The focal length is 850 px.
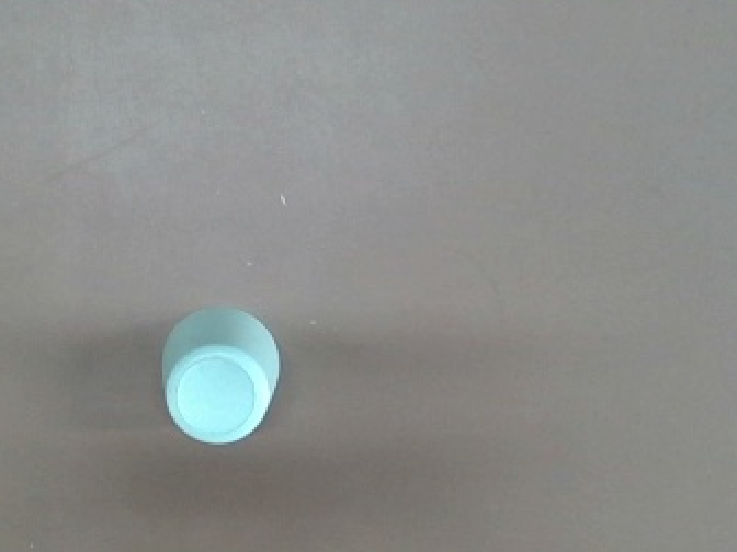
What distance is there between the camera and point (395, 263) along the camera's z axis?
0.55 meters

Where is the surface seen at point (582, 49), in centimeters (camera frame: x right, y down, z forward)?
(12.8, -13.8, 55.0)

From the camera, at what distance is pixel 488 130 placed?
1.792 ft

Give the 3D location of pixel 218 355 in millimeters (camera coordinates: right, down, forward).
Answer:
(-81, 43, 449)

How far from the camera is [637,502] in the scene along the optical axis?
0.59m

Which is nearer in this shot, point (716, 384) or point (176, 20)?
point (176, 20)

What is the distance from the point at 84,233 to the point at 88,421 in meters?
0.12

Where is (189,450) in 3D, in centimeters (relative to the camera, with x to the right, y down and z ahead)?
(-11.6, 11.4, 53.9)

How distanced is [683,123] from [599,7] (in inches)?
3.51

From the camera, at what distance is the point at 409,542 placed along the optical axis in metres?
0.57

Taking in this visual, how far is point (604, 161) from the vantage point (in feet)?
1.83

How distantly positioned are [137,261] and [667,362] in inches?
13.72

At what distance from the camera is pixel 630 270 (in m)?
0.57

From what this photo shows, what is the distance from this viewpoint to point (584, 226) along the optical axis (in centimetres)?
56.2

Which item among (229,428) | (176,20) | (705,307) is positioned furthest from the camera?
(705,307)

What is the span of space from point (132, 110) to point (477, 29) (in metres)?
0.21

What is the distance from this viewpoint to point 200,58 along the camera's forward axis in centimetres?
51.4

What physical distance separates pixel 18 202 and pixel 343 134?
0.675 feet

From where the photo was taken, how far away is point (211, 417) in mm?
456

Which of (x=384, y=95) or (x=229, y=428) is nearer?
(x=229, y=428)

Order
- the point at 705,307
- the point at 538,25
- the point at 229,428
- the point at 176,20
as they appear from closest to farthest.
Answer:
1. the point at 229,428
2. the point at 176,20
3. the point at 538,25
4. the point at 705,307

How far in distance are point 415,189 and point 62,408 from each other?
0.869 ft

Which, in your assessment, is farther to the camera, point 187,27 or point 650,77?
point 650,77
